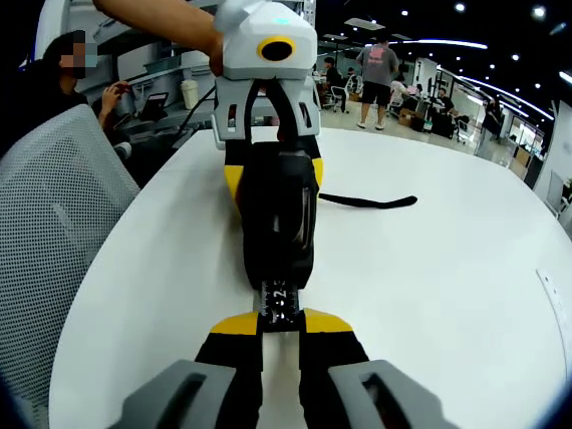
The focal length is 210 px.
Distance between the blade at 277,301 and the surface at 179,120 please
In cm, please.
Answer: approximately 100.5 cm
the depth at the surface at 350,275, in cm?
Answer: approximately 16.2 cm
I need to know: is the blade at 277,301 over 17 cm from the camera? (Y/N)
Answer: N
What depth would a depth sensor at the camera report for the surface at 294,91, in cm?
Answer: approximately 16.7 cm
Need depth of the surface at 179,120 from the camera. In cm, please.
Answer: approximately 83.9 cm
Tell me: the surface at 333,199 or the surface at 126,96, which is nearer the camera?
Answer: the surface at 333,199
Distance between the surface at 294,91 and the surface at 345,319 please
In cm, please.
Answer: approximately 19.0 cm
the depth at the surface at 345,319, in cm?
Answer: approximately 13.2 cm
